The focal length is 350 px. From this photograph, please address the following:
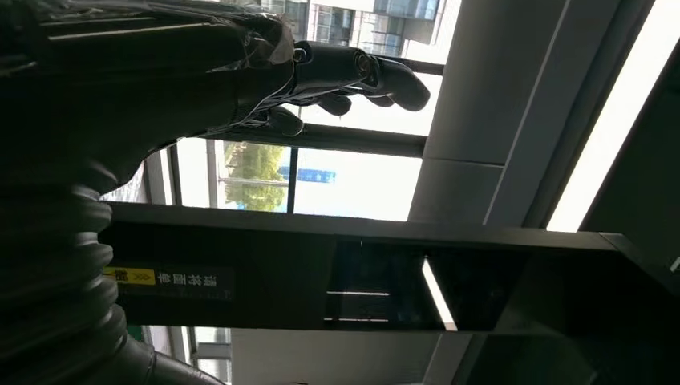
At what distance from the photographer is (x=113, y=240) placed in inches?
13.43
